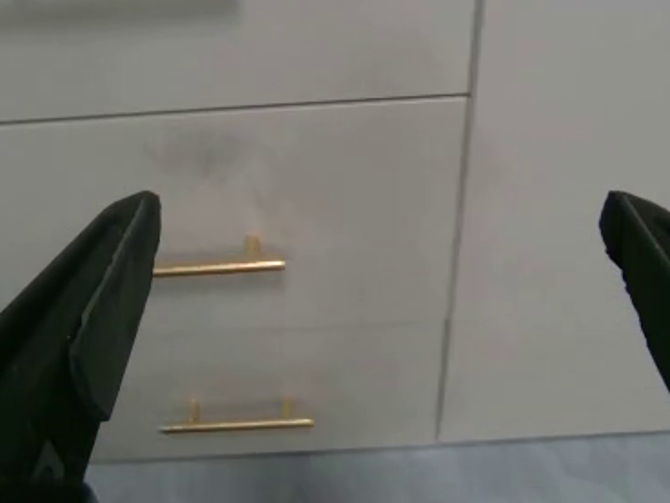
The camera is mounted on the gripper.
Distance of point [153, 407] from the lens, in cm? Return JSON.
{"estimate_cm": 60.4}
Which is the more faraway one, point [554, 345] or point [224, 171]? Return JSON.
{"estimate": "point [554, 345]"}
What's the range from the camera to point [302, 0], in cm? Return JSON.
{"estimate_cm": 30.5}
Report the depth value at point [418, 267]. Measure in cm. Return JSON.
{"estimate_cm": 46.0}
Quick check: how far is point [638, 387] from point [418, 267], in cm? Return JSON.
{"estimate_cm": 31.5}
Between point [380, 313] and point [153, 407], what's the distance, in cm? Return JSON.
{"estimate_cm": 26.5}
